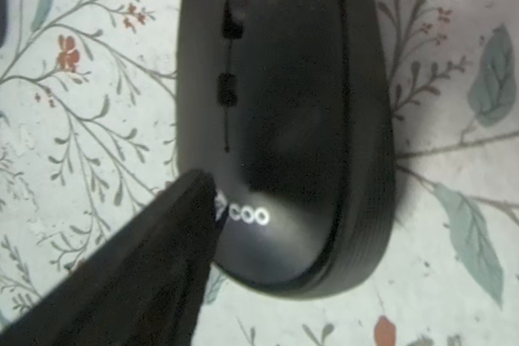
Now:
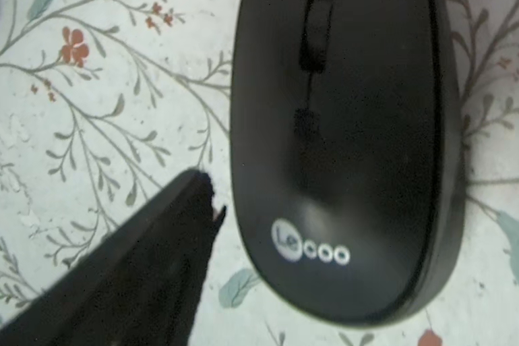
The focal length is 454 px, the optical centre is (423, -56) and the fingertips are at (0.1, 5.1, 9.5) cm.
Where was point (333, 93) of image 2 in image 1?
[250, 57]
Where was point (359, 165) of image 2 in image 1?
[275, 126]
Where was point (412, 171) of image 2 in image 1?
[324, 129]
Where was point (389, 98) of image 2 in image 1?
[299, 57]
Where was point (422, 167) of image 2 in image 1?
[334, 124]
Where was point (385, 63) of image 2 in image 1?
[296, 24]
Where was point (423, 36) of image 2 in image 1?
out of view
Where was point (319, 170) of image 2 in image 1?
[239, 132]
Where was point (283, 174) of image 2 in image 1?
[211, 142]
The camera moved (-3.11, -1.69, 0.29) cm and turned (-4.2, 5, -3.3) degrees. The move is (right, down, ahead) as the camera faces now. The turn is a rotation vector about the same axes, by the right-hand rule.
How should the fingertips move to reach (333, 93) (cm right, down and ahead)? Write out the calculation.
Match in image 1: (250, 57)
Lens distortion: small
With the camera's turn undone = (250, 57) rotated by (4.2, -5, 3.3) degrees = (200, 14)
Disparity in x = 200 - 333 = -133 px
Pixels from centre = 200 - 423 = -223 px
Depth = (focal length × move right - pixels from centre × move ahead) / disparity = (454 × (-3.11) - (-223) × 0.29) / (-133) = (-1411.94 - (-64.67)) / (-133) = -1347.27 / (-133) = 10.1 cm
Right of the camera ≈ -2.0 cm
Down from the camera ≈ 3.1 cm
Offset = (right, down, depth) - fingertips = (-2.0, 3.1, 10.1) - (0.1, 5.1, 9.5) = (-2.1, -2.0, 0.6) cm
Between the fingers? maybe
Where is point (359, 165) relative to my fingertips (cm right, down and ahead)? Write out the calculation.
Match in image 1: (275, 126)
Lens distortion: small
With the camera's turn undone = (275, 126) rotated by (4.2, -5, 3.3) degrees = (225, 84)
Disparity in x = 225 - 359 = -134 px
Pixels from centre = 225 - 423 = -198 px
Depth = (focal length × move right - pixels from centre × move ahead) / disparity = (454 × (-3.11) - (-198) × 0.29) / (-134) = (-1411.94 - (-57.42)) / (-134) = -1354.52 / (-134) = 10.1 cm
Right of the camera ≈ -1.4 cm
Down from the camera ≈ 4.6 cm
Offset = (right, down, depth) - fingertips = (-1.4, 4.6, 10.1) - (0.1, 5.1, 9.5) = (-1.5, -0.5, 0.6) cm
Between the fingers? maybe
